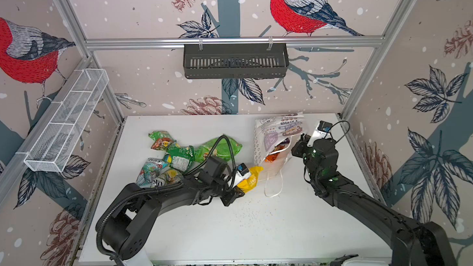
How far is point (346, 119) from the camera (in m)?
1.247
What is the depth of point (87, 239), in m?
0.848
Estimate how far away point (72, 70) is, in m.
0.899
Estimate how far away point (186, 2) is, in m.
0.859
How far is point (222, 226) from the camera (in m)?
0.867
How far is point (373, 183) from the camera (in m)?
1.034
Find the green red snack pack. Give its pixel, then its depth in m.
(162, 139), 1.056 m
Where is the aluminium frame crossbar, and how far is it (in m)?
(90, 43), 0.934 m
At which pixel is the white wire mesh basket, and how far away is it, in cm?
(49, 154), 70.0 cm
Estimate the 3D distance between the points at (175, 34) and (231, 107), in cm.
45.8
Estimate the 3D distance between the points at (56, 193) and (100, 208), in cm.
17.2
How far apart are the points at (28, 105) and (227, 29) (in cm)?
72.7
